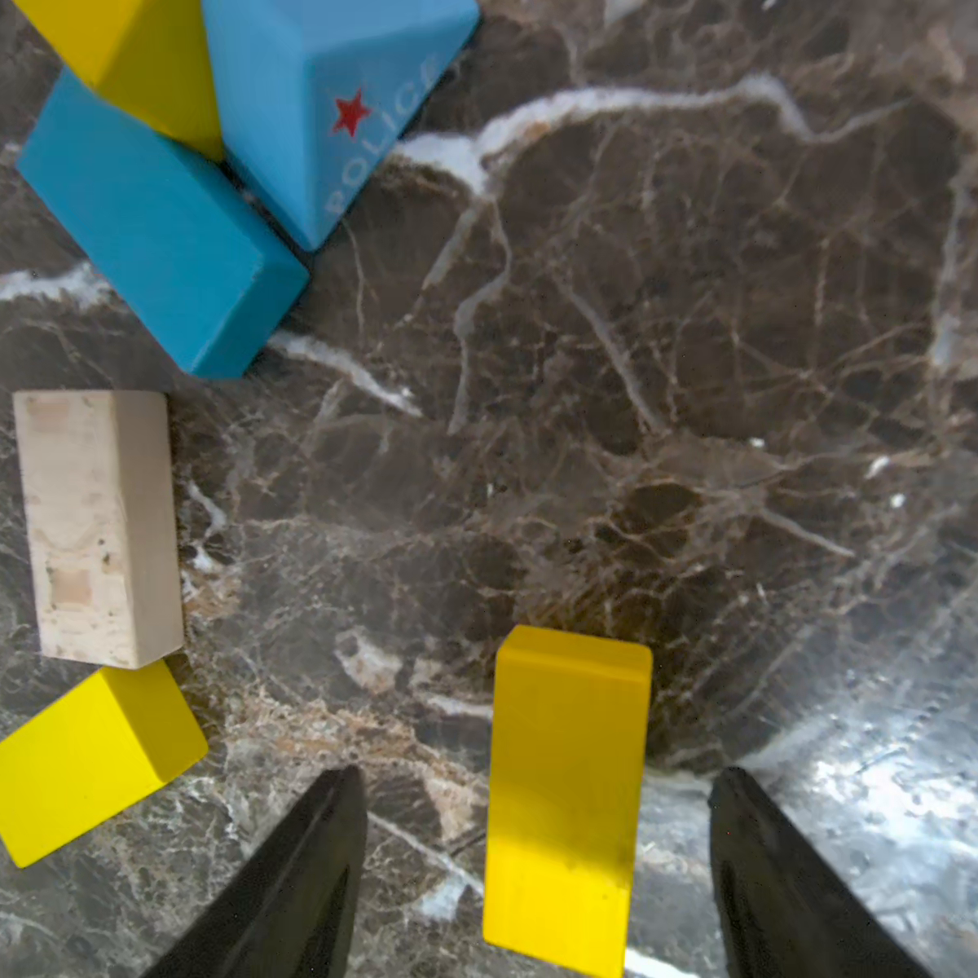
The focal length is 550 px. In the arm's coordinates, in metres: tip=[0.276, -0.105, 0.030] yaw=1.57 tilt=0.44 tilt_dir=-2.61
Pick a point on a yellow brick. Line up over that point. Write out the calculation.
Yellow brick: pixel (562, 796)
Spot straight below the gripper: (531, 797)
Offset right in the image ≈ 0.005 m
Offset up in the image ≈ 0.001 m
Image right, in the arm's axes = (cos(yaw), sin(yaw)) = (cos(1.57), sin(1.57)) = (0.001, 1.000)
Image up, in the arm's axes = (-sin(yaw), cos(yaw)) = (-1.000, 0.001)
Move = offset right * image right + offset up * image up = 0.005 * (0.001, 1.000) + 0.001 * (-1.000, 0.001) = (-0.001, 0.005) m
New position = tip + move = (0.276, -0.105) + (-0.001, 0.005) = (0.275, -0.100) m
Length of the move = sqrt((-0.001)^2 + 0.005^2) = 0.005 m
Lined up before moving (within 0.02 m)? 0.005 < 0.02, so yes
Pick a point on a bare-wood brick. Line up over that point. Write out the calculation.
Bare-wood brick: pixel (98, 529)
Spot straight below the gripper: (531, 797)
Offset right in the image ≈ -0.101 m
Offset up in the image ≈ 0.040 m
Image right, in the arm's axes = (cos(yaw), sin(yaw)) = (cos(1.57), sin(1.57)) = (0.001, 1.000)
Image up, in the arm's axes = (-sin(yaw), cos(yaw)) = (-1.000, 0.001)
Move = offset right * image right + offset up * image up = -0.101 * (0.001, 1.000) + 0.040 * (-1.000, 0.001) = (-0.040, -0.101) m
New position = tip + move = (0.276, -0.105) + (-0.040, -0.101) = (0.236, -0.206) m
Length of the move = sqrt((-0.040)^2 + (-0.101)^2) = 0.109 m
Lined up before moving (within 0.02 m)? 0.109 >= 0.02, so no
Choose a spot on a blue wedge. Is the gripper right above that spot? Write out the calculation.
Blue wedge: pixel (332, 109)
Spot straight below the gripper: (531, 797)
Offset right in the image ≈ -0.034 m
Offset up in the image ≈ 0.111 m
Image right, in the arm's axes = (cos(yaw), sin(yaw)) = (cos(1.57), sin(1.57)) = (0.001, 1.000)
Image up, in the arm's axes = (-sin(yaw), cos(yaw)) = (-1.000, 0.001)
Move = offset right * image right + offset up * image up = -0.034 * (0.001, 1.000) + 0.111 * (-1.000, 0.001) = (-0.111, -0.034) m
New position = tip + move = (0.276, -0.105) + (-0.111, -0.034) = (0.165, -0.139) m
Length of the move = sqrt((-0.111)^2 + (-0.034)^2) = 0.116 m
Lined up (within 0.02 m)? 0.116 >= 0.02, so no
